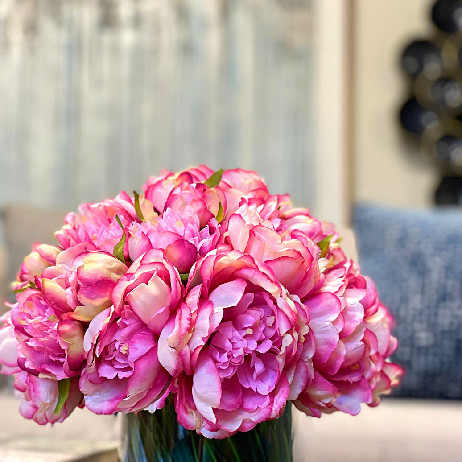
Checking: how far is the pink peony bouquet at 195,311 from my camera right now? It's 88.8 cm away.
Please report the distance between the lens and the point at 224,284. It's about 88.8 cm away.
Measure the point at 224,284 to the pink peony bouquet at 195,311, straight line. ~3.1 cm
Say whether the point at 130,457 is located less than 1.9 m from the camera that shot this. Yes
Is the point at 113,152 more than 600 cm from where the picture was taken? No
